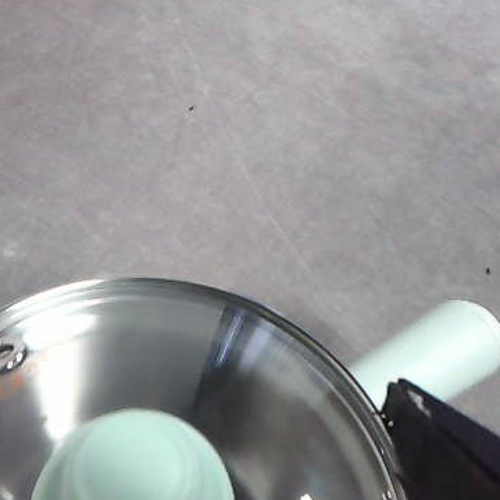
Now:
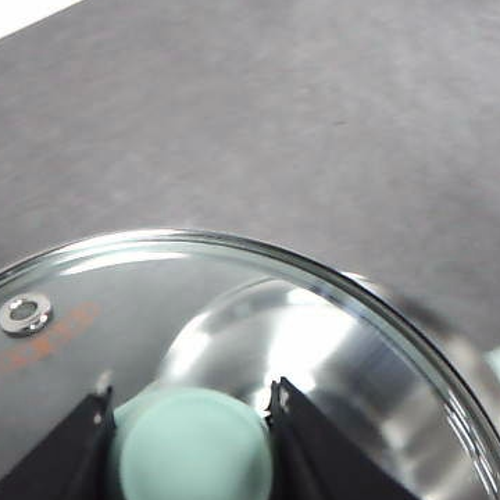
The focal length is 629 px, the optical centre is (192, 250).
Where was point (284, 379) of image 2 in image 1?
moved
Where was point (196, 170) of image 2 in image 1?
[22, 180]
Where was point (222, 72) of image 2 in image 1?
[53, 65]
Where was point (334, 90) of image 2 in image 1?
[183, 73]
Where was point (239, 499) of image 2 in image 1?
moved
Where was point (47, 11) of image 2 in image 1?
out of view
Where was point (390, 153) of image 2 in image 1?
[251, 135]
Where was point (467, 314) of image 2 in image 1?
[351, 308]
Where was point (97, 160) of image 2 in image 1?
out of view
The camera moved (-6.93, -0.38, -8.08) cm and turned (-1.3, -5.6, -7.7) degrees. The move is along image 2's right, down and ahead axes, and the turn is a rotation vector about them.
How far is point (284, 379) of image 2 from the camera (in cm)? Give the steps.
Same point in image 1: it moved, so can't triangulate
Estimated depth ≈ 11.8 cm
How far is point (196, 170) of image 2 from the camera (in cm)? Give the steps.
Same point in image 1: (22, 180)
Lens distortion: small
Corrected for the turn = (22, 180) rotated by (1.3, 5.6, 7.7) degrees = (97, 149)
Parallax in x = 97 − 196 = -99 px
Pixels from centre = 97 − 192 = -95 px
Depth = (focal length × move right − pixels from centre × move ahead) / parallax = (629 × (-6.93) − (-95) × (-8.08)) / (-99) = (-4358.97 − 767.6) / (-99) = -5126.57 / (-99) = 51.8 cm
